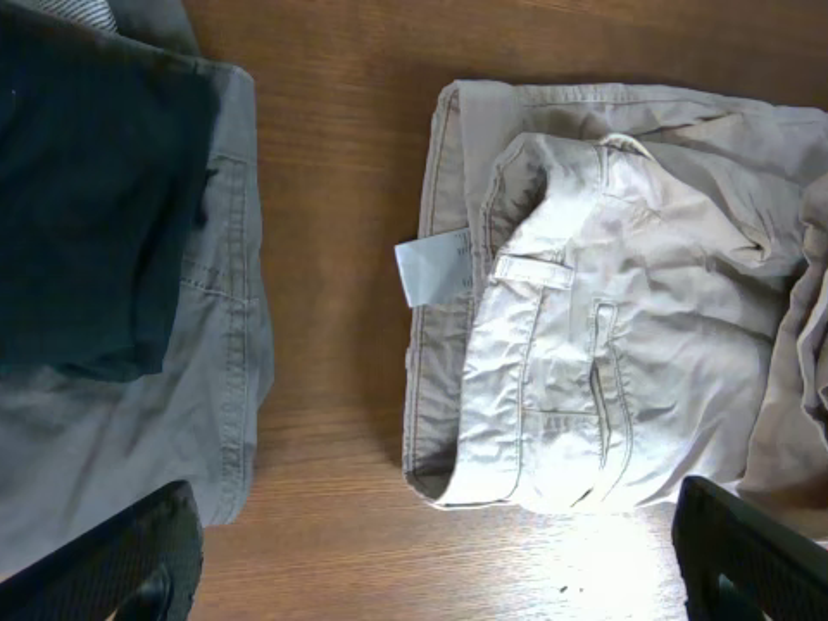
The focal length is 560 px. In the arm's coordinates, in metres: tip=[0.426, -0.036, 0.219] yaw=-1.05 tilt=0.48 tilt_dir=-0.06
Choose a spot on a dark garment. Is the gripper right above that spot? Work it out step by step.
Dark garment: at (50, 126)
Where the gripper would land: (327, 347)
Offset right in the picture ≈ -0.106 m
Offset up in the picture ≈ 0.093 m
Picture right, in the arm's axes = (cos(yaw), sin(yaw)) = (cos(-1.05), sin(-1.05)) = (0.498, -0.867)
Picture up, in the arm's axes = (-sin(yaw), cos(yaw)) = (0.867, 0.498)
Move = offset right · picture right + offset up · picture up = -0.106 · (0.498, -0.867) + 0.093 · (0.867, 0.498) = (0.028, 0.138) m
Goal = tip + move = (0.426, -0.036) + (0.028, 0.138) = (0.454, 0.102) m
Distance to move = √(0.028² + 0.138²) = 0.141 m
Lined up (within 0.02 m)? 0.141 ≥ 0.02, so no
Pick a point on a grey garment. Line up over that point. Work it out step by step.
Grey garment: at (31, 449)
Where the gripper would land: (327, 347)
Offset right in the picture ≈ -0.123 m
Offset up in the picture ≈ -0.032 m
Picture right, in the arm's axes = (cos(yaw), sin(yaw)) = (cos(-1.05), sin(-1.05)) = (0.498, -0.867)
Picture up, in the arm's axes = (-sin(yaw), cos(yaw)) = (0.867, 0.498)
Move = offset right · picture right + offset up · picture up = -0.123 · (0.498, -0.867) + (-0.032) · (0.867, 0.498) = (-0.089, 0.091) m
Goal = tip + move = (0.426, -0.036) + (-0.089, 0.091) = (0.337, 0.055) m
Distance to move = √((-0.089)² + 0.091²) = 0.127 m
Lined up already (within 0.02 m)? 0.127 ≥ 0.02, so no
